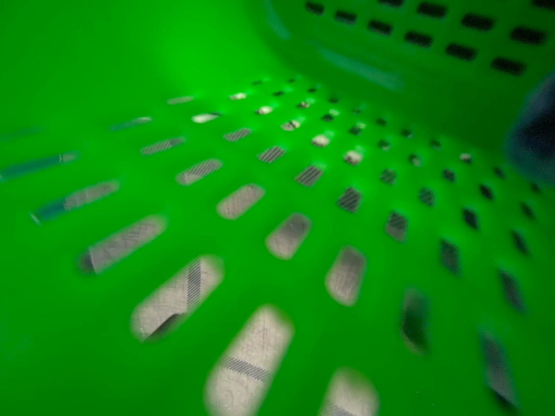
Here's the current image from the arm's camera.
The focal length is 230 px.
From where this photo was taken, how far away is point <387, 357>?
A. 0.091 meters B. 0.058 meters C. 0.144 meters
B
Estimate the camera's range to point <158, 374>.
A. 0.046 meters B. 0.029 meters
A
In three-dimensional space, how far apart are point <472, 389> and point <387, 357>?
0.021 meters
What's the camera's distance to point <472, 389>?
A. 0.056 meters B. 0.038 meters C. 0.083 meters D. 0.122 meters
A
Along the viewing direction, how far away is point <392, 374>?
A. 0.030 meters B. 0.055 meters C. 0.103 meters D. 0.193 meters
B
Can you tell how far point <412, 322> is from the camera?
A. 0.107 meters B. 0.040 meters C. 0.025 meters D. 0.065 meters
D
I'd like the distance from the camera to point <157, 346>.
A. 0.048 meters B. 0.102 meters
A
